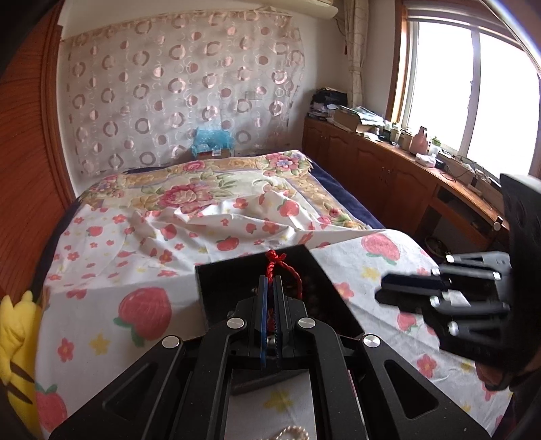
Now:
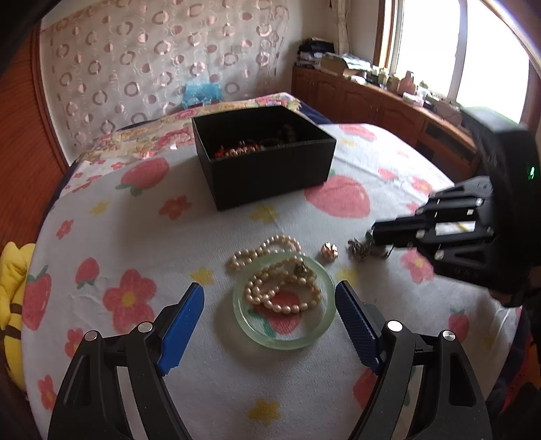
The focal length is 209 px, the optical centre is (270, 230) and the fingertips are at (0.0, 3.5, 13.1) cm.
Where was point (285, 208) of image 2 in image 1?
[298, 394]
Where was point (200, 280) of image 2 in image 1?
out of view
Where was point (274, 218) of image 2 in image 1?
[287, 405]
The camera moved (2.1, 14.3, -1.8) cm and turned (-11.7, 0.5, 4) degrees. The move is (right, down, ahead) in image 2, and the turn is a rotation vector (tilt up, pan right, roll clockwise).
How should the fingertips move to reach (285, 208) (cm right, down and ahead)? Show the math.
Same point in image 1: (298, 394)
Lens distortion: too large to triangulate
Depth ≈ 20.1 cm
Right of the camera = (x - centre x) * depth / focal length = (285 - 270) * 20.1 / 209 = 1.4 cm
Down from the camera = (y - centre y) * depth / focal length = (208 - 230) * 20.1 / 209 = -2.1 cm
Offset = (right, down, depth) - fingertips = (1.4, -2.1, 20.1) - (0.0, 3.5, 13.1) = (1.4, -5.6, 7.0) cm
Is that point where the fingertips would close? no
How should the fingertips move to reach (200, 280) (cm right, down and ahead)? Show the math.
Same point in image 1: out of view, so can't triangulate
Depth ≈ 14.9 cm
Right of the camera ≈ -5.3 cm
Down from the camera ≈ 3.8 cm
Offset = (right, down, depth) - fingertips = (-5.3, 3.8, 14.9) - (0.0, 3.5, 13.1) = (-5.3, 0.3, 1.8) cm
Is that point where the fingertips would close? no
